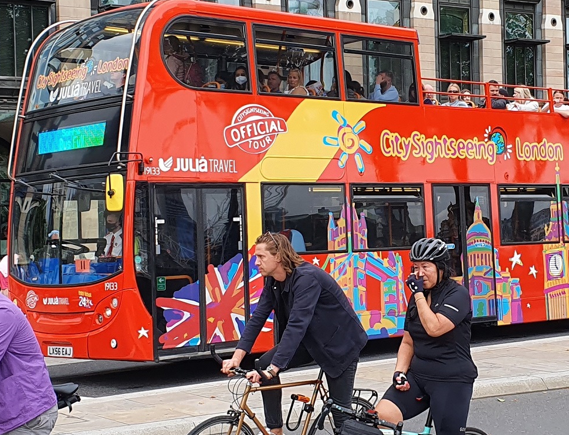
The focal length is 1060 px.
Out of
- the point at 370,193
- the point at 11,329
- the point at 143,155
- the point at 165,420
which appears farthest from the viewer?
the point at 370,193

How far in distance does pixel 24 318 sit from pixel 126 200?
6.58 meters

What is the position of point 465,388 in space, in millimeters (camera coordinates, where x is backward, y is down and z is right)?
(-6226, 975, 1033)

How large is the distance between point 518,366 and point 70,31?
22.8 ft

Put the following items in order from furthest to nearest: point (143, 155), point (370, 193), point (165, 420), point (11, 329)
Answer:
1. point (370, 193)
2. point (143, 155)
3. point (165, 420)
4. point (11, 329)

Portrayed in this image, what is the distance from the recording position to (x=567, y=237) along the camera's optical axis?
18.1 m

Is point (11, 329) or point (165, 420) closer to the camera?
point (11, 329)

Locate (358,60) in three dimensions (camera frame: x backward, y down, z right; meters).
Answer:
(-14.71, -2.18, 1.03)

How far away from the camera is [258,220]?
13.3 metres

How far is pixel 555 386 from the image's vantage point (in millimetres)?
12187

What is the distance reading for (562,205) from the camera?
18.0m

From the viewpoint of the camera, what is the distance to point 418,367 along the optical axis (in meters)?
6.30

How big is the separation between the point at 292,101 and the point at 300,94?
0.20 metres

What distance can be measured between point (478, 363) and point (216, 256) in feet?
11.7

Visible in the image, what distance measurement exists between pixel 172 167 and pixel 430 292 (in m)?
6.61

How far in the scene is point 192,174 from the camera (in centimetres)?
1265

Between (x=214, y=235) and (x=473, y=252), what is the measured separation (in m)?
5.14

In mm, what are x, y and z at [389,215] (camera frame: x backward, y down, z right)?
(-15117, -30, 1481)

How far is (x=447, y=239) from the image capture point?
16225mm

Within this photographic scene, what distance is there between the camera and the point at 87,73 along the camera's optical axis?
12753 millimetres

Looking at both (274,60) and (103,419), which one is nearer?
(103,419)

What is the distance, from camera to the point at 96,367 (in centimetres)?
1485

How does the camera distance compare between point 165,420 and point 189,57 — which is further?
point 189,57
